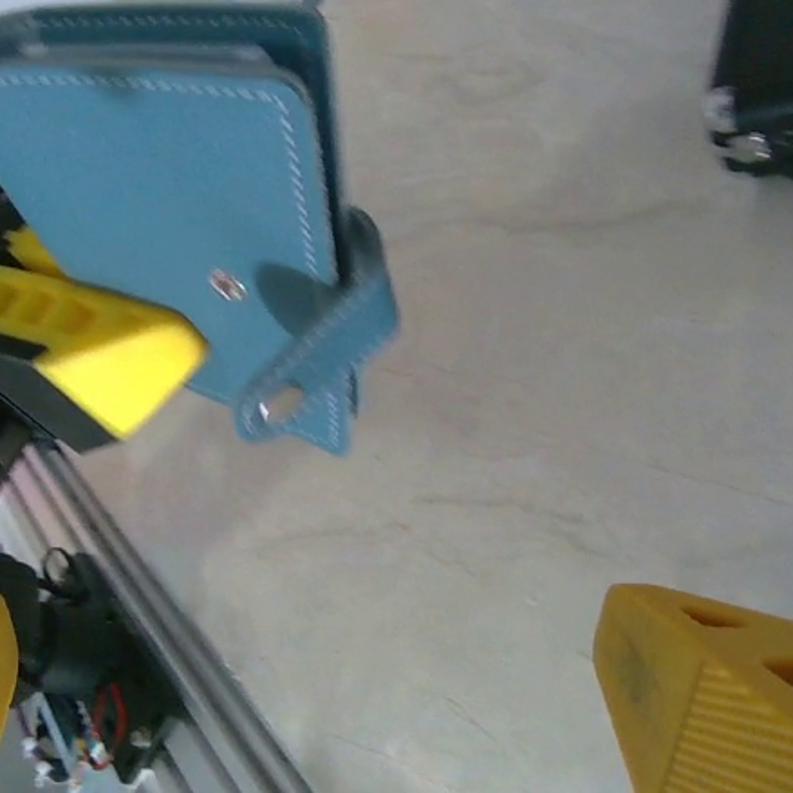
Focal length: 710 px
**Question:** Turning the image 90 degrees counterclockwise, in which half would the black case near (792, 105) land, top or bottom?
**Answer:** top

**Question:** Hit the teal folding wallet near (158, 141) from its right side, as seen in the image: would it move toward the picture's middle?
**Answer:** no

**Question:** Suppose a half-photo thumbnail must include the part of the black case near (792, 105). Which half, right or left, should it show?
**Answer:** right

